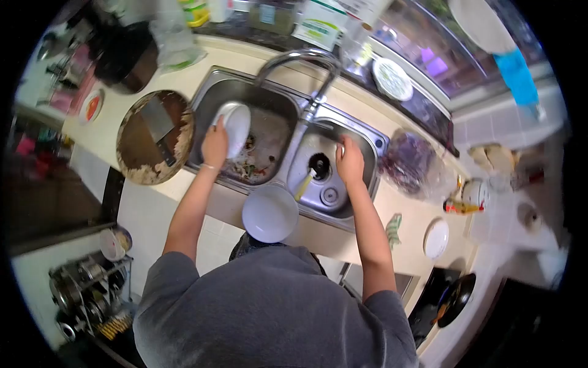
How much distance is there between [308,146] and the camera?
787 mm

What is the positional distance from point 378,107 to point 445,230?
27.08 inches

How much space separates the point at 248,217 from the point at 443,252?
39.06 inches

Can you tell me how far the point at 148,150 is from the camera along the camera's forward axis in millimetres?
487

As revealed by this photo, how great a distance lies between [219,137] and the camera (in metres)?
0.480

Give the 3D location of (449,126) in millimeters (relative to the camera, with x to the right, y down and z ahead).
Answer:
(737, -270, 590)

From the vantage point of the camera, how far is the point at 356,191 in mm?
436

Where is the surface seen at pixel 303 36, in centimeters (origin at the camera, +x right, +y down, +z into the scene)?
(5.2, -49.7, 48.7)

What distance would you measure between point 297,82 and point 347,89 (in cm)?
18.5

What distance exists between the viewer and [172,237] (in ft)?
1.068

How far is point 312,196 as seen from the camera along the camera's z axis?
30.78 inches

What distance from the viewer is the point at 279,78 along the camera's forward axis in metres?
0.594

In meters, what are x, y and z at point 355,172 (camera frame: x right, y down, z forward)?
(0.169, -0.032, 0.452)

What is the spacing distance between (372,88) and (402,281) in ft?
3.100

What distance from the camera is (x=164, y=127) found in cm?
49.4

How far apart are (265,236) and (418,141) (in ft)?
2.125

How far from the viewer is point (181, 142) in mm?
508
